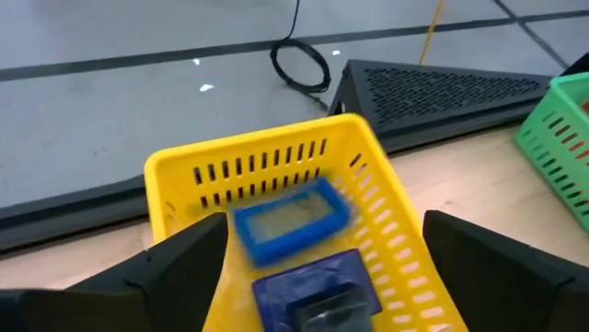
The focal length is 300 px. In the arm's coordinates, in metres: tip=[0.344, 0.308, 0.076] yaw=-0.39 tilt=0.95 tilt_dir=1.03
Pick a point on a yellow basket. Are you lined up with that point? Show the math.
Yellow basket: at (205, 175)
Where the gripper would land if it went straight down: (294, 264)
Offset right in the picture ≈ -0.050 m
Offset up in the picture ≈ 0.037 m
Picture right, in the arm's axes = (cos(yaw), sin(yaw)) = (cos(-0.39), sin(-0.39)) = (0.925, -0.380)
Picture up, in the arm's axes = (-sin(yaw), cos(yaw)) = (0.380, 0.925)
Move = offset right * picture right + offset up * picture up = -0.050 * (0.925, -0.380) + 0.037 * (0.380, 0.925) = (-0.032, 0.053) m
Goal = tip + move = (0.344, 0.308) + (-0.032, 0.053) = (0.312, 0.361) m
Distance to move = sqrt((-0.032)^2 + 0.053^2) = 0.062 m
Lined up (within 0.02 m)? 0.062 >= 0.02, so no
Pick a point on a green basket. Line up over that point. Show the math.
Green basket: at (553, 135)
Where the gripper would land if it went straight down: (294, 264)
Offset right in the picture ≈ 0.197 m
Offset up in the picture ≈ 0.102 m
Picture right, in the arm's axes = (cos(yaw), sin(yaw)) = (cos(-0.39), sin(-0.39)) = (0.925, -0.380)
Picture up, in the arm's axes = (-sin(yaw), cos(yaw)) = (0.380, 0.925)
Move = offset right * picture right + offset up * picture up = 0.197 * (0.925, -0.380) + 0.102 * (0.380, 0.925) = (0.221, 0.019) m
Goal = tip + move = (0.344, 0.308) + (0.221, 0.019) = (0.565, 0.327) m
Distance to move = sqrt(0.221^2 + 0.019^2) = 0.222 m
Already lined up (within 0.02 m)? 0.222 >= 0.02, so no
